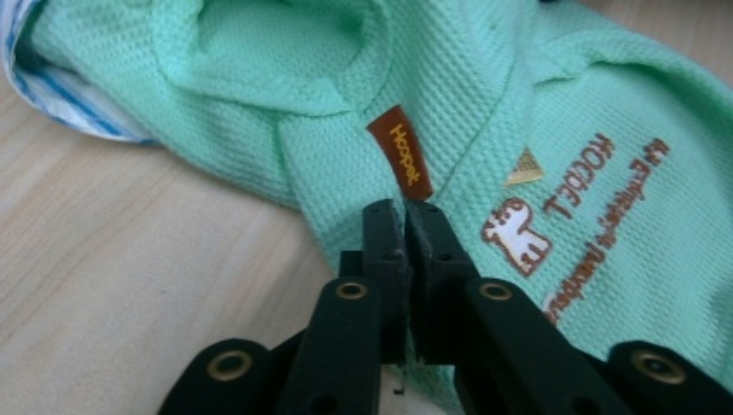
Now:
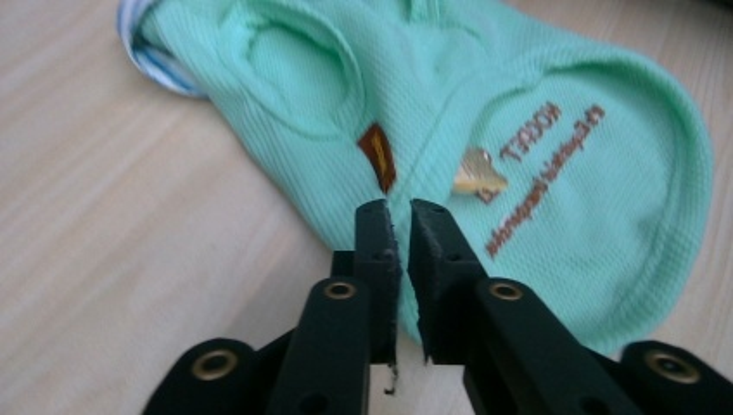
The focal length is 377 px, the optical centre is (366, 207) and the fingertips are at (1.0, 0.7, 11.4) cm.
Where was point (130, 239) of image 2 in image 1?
[42, 289]
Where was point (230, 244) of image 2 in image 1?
[186, 287]
